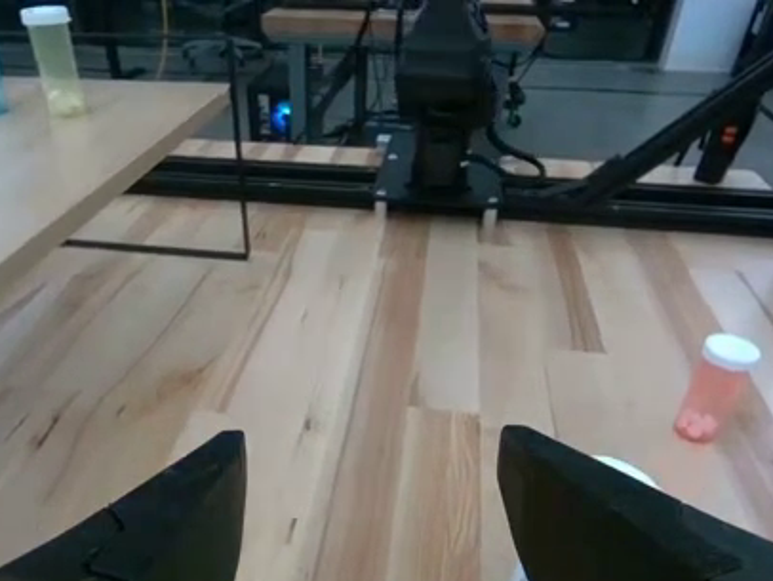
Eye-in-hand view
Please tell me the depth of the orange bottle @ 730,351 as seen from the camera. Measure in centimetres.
32.9
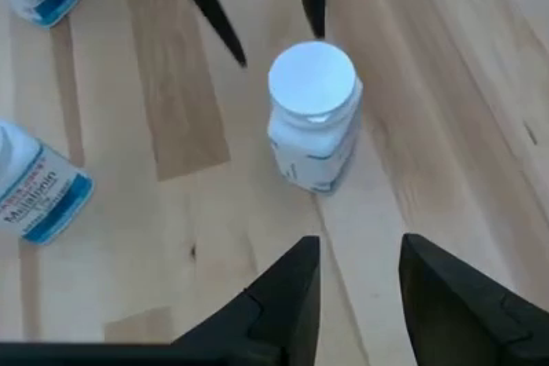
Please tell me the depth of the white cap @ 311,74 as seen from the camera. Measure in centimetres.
19.8
